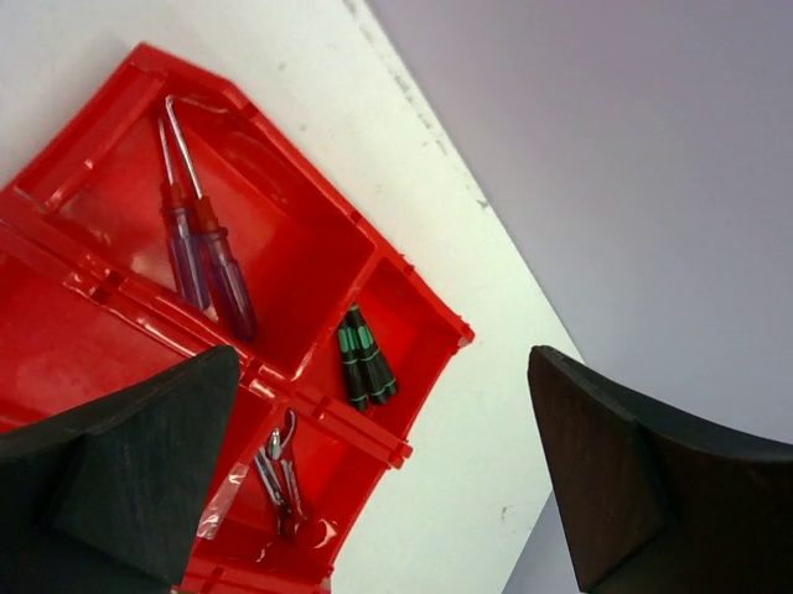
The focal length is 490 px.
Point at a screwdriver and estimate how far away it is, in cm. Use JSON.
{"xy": [236, 306], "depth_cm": 32.5}
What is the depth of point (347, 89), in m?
0.382
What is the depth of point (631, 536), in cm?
8.5
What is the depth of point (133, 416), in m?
0.092
